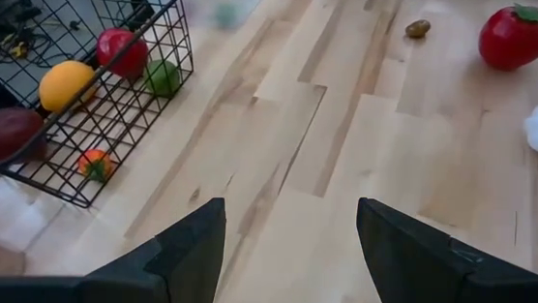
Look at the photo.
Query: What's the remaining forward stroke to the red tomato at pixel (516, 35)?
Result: 0.269 meters
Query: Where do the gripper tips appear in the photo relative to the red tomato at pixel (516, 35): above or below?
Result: below
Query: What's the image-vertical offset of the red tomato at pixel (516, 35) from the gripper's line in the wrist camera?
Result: 0.064 meters up
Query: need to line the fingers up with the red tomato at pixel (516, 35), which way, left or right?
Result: right
